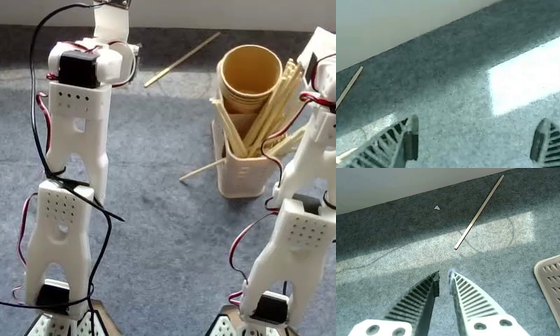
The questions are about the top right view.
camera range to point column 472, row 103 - 0.345 meters.
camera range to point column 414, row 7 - 0.410 meters.
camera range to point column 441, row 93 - 0.354 meters.
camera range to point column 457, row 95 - 0.351 meters.
